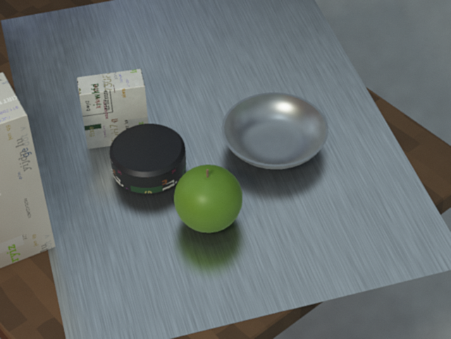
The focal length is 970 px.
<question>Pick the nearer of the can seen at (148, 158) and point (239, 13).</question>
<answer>The can seen at (148, 158)</answer>
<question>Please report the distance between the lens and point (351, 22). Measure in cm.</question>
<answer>229.0cm</answer>
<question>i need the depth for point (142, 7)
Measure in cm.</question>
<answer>132.8cm</answer>
